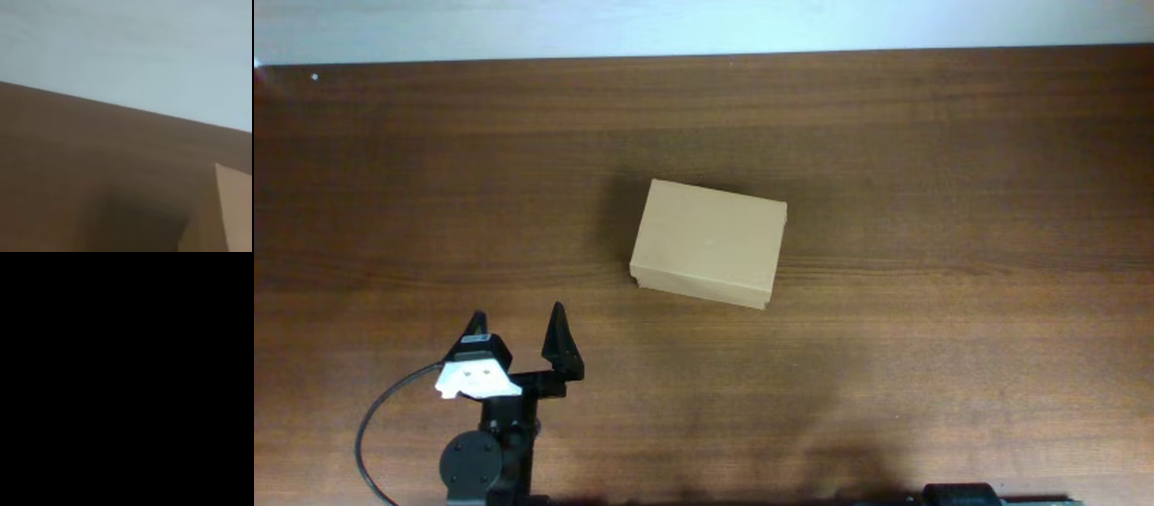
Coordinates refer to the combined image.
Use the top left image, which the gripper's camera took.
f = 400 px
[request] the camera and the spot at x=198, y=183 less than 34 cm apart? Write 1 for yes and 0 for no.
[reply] 0
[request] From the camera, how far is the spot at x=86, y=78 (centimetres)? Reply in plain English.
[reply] The z-distance from the camera to the spot at x=86, y=78 is 63.1 cm.
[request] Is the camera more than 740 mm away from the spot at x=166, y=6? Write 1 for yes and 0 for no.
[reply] 0
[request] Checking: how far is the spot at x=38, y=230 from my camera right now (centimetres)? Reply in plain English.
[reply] Looking through the camera, the spot at x=38, y=230 is about 36.8 cm away.
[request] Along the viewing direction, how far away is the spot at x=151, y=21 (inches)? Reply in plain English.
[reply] The z-distance from the camera to the spot at x=151, y=21 is 23.6 in.
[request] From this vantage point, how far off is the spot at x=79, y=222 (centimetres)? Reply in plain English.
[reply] The distance from the camera to the spot at x=79, y=222 is 39.4 cm.
